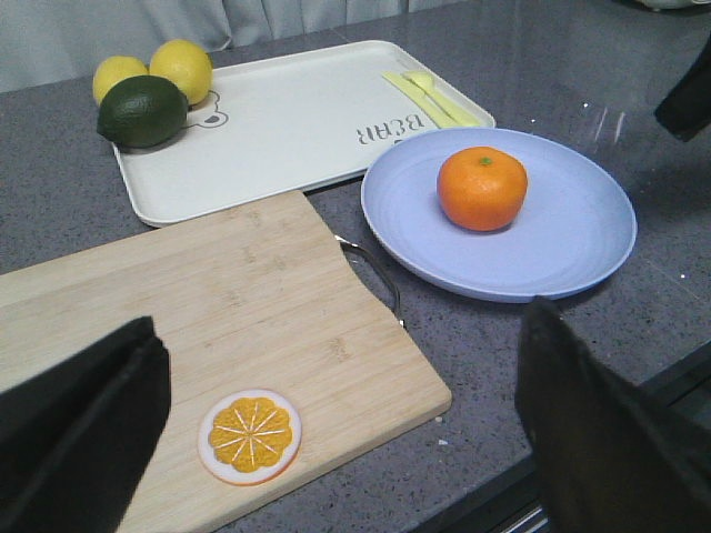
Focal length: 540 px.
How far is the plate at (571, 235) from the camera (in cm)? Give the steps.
Real size ≈ 21.9 cm
Edges: (361, 192), (635, 237)
Size in the image = √((635 − 361)² + (237 − 192)²) = 278 px
Depth = focal length × real size ÷ size in the image = 540 × 21.9 ÷ 278 = 42.5 cm
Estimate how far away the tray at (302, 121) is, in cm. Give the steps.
Real size ≈ 37.7 cm
Edges: (119, 164), (448, 84)
Size in the image = √((448 − 119)² + (164 − 84)²) = 339 px
Depth = focal length × real size ÷ size in the image = 540 × 37.7 ÷ 339 = 60.1 cm
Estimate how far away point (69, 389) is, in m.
0.074
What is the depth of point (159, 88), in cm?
53.4
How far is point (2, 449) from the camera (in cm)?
6.2
